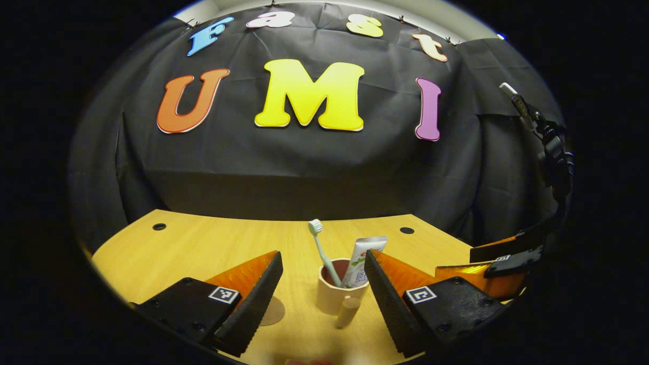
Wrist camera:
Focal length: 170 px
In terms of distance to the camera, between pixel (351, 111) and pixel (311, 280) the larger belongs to pixel (351, 111).
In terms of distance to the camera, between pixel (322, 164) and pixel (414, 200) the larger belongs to pixel (414, 200).
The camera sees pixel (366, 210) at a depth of 0.587 metres.
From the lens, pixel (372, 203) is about 0.587 metres away.
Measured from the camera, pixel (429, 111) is 0.528 metres away.
